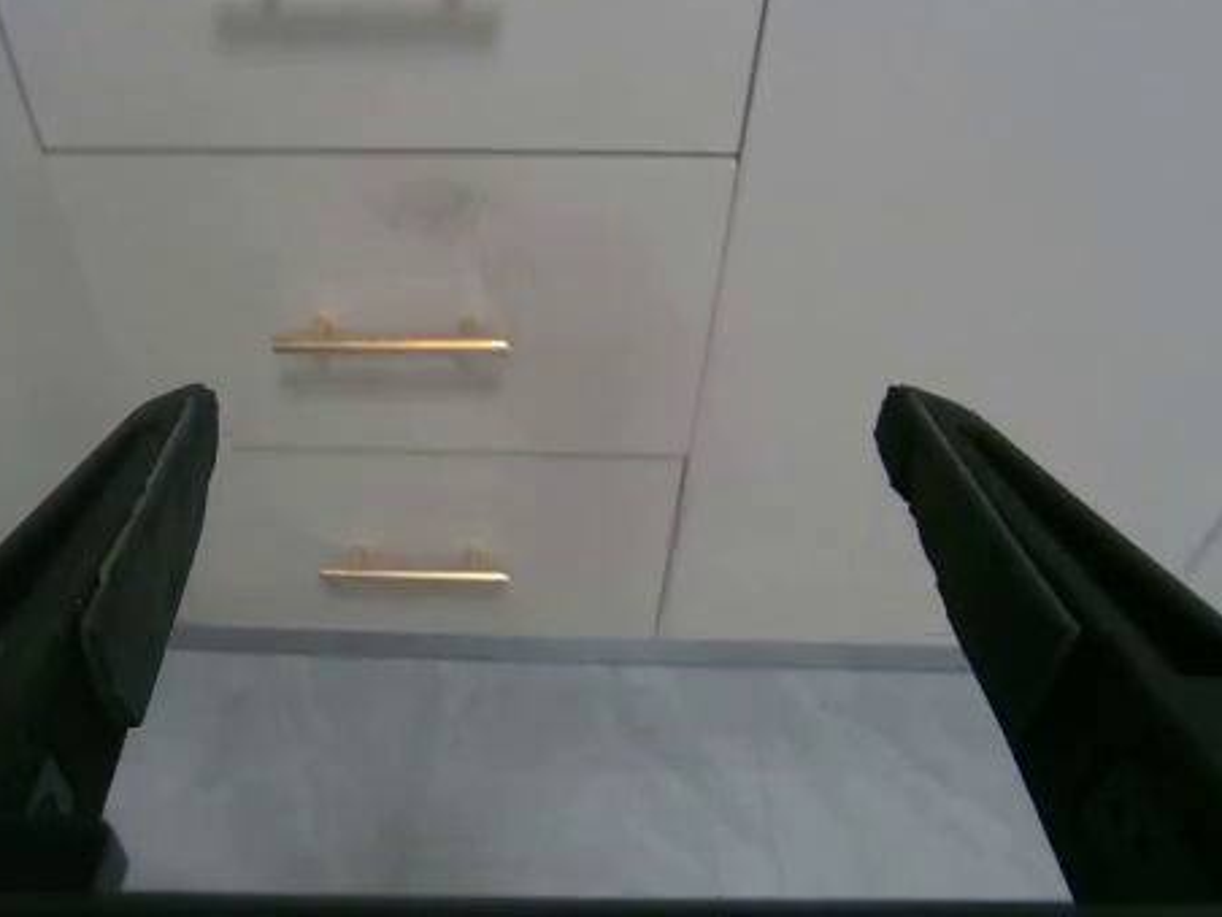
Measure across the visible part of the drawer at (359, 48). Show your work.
Physical span ≈ 41.0 cm
Edges: (12, 48), (752, 48)
Apparent span = 752 - 12 = 740 px
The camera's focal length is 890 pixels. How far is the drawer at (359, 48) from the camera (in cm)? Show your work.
Distance from the camera = focal length · physical span / apparent span = 890 · 41.0 / 740 = 49.3 cm
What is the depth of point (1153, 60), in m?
0.484
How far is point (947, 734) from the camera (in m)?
0.795
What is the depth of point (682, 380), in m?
0.638
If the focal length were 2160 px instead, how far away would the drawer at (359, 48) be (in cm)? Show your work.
Distance from the camera = focal length · physical span / apparent span = 2160 · 41.0 / 740 = 119.7 cm
